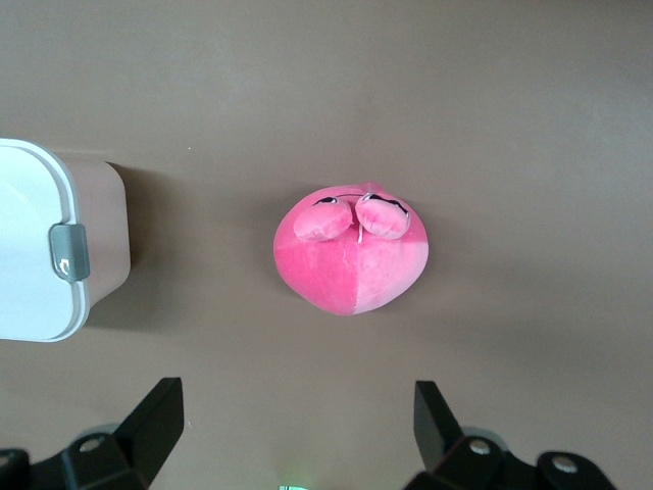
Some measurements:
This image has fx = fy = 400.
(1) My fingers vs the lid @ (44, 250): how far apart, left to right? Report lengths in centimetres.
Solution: 30.2 left
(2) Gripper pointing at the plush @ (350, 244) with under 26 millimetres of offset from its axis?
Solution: Nope
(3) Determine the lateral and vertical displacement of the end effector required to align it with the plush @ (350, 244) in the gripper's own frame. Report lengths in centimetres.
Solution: 3.6 right; 3.3 up
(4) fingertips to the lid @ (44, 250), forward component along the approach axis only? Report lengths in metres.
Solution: 0.277
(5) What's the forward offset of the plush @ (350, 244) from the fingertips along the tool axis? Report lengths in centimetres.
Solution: 25.6
